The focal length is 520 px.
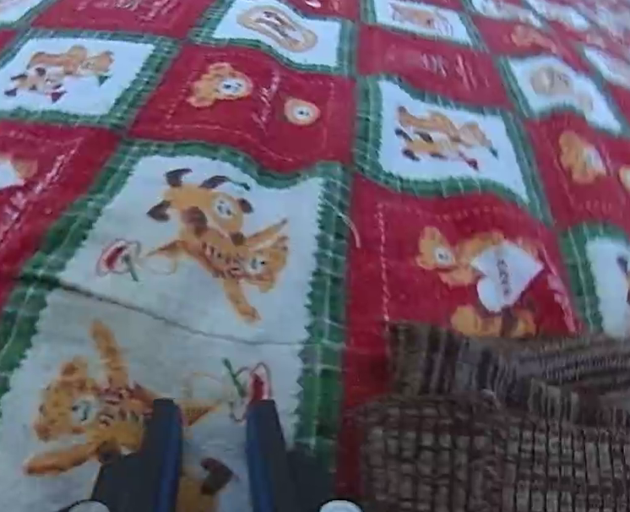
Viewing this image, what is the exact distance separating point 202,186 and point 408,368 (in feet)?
0.282

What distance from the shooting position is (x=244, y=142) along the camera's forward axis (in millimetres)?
184

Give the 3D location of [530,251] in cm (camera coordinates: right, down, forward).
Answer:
(7.7, -0.2, 17.2)

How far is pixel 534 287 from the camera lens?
0.158 meters

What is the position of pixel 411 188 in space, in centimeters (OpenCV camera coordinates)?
(3.6, -2.4, 18.7)

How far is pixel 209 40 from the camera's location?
0.240m

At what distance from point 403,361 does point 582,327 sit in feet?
0.239

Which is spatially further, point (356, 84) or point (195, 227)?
point (356, 84)

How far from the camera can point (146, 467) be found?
8.3cm

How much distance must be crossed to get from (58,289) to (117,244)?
2.2cm

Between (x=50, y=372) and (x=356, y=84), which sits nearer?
(x=50, y=372)

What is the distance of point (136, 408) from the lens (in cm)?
10.4

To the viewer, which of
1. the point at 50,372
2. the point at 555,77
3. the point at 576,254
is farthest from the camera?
the point at 555,77

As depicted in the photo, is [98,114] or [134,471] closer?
[134,471]

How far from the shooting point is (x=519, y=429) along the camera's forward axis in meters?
0.113

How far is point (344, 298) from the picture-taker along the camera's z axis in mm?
143

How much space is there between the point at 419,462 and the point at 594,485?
0.047m

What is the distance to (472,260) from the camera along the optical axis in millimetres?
165

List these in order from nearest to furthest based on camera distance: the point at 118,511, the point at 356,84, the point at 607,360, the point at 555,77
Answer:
the point at 118,511, the point at 607,360, the point at 356,84, the point at 555,77

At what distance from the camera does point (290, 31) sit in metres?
0.270

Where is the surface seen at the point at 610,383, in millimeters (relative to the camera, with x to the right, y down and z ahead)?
(84, 33, 123)

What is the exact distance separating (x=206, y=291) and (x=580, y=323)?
0.391 feet

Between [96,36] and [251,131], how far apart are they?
0.112 metres
